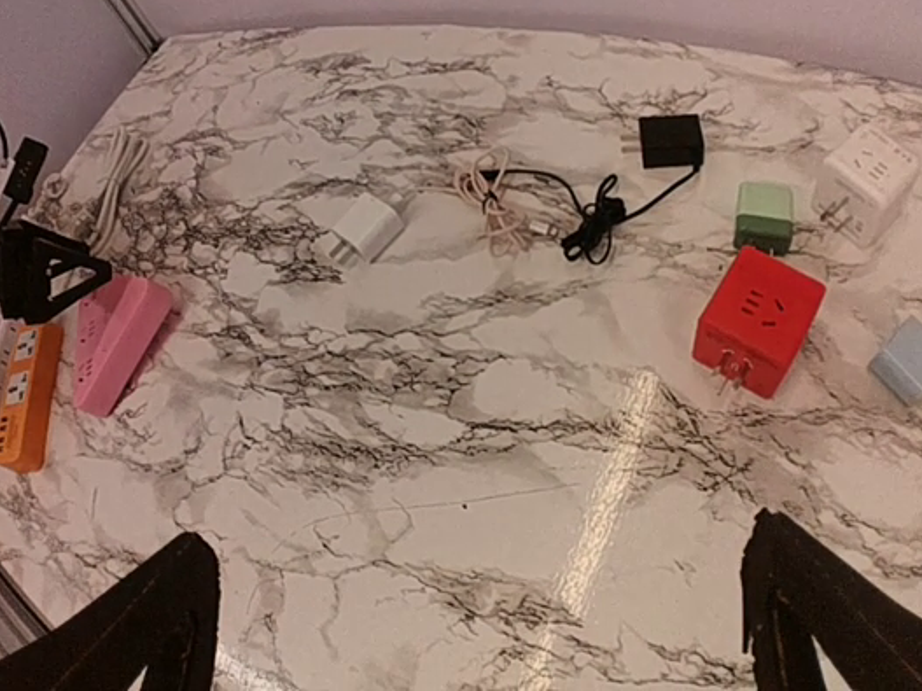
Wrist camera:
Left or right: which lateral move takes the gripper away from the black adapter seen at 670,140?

left

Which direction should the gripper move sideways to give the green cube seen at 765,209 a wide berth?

left

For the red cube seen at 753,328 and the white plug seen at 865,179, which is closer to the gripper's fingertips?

the red cube

